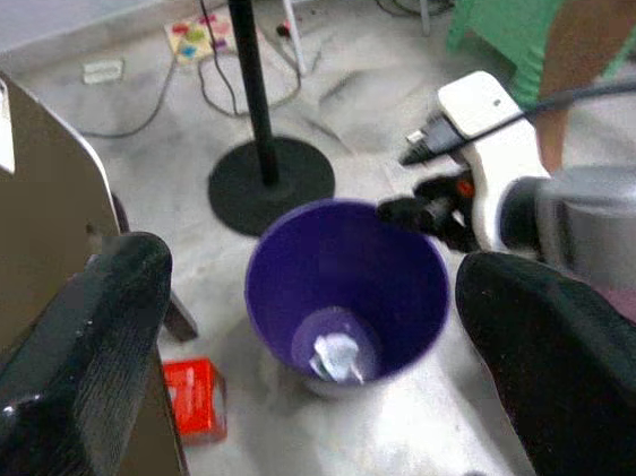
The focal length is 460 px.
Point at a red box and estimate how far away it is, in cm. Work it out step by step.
Pixel: (194, 395)
Endpoints: (191, 358), (203, 443)
Span in pixels = sqrt((203 - 191)^2 + (443 - 358)^2) = 86 px
Physical span: about 14.0 cm
Distance from the camera = focal length * physical span / span in pixels = 460 * 14.0 / 86 = 74.9 cm
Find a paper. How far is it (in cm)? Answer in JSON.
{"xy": [336, 356], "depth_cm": 82.1}
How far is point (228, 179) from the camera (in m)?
1.039
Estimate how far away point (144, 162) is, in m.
1.090
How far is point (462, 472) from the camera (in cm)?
74.9
